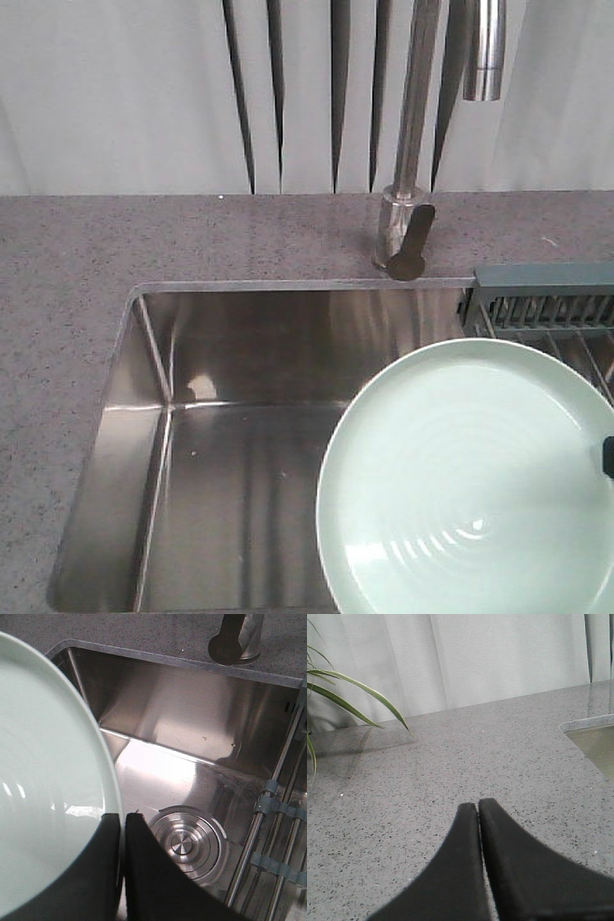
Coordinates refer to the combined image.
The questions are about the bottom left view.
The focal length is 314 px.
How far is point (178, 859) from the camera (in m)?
0.49
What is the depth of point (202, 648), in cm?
45.6
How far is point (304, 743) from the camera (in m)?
0.41
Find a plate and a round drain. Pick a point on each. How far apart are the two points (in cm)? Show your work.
Plate: at (3, 780), depth ≈ 16.0 cm
Round drain: at (185, 842), depth ≈ 50.3 cm
Gap across the image ≈ 20.3 cm
Depth gap = 50.3 − 16.0 = 34.3 cm
Distance = √(gap across the image² + depth gap²) = √(20.3² + 34.3²) = 39.9 cm
